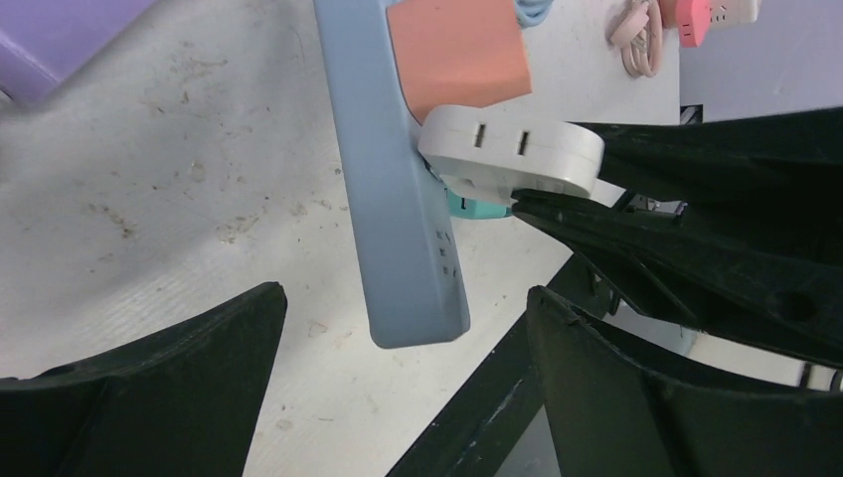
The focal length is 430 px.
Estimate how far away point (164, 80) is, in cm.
18.3
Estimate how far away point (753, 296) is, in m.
0.116
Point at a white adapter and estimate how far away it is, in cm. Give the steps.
Position in the image: (496, 153)
Edges: (418, 145), (598, 173)
Span in the image = √((598 - 418)² + (173 - 145)²) = 182 px
Real span ≈ 5.4 cm
Depth = focal length × real span / span in the image = 430 × 5.4 / 182 = 12.8 cm
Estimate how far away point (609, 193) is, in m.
0.517
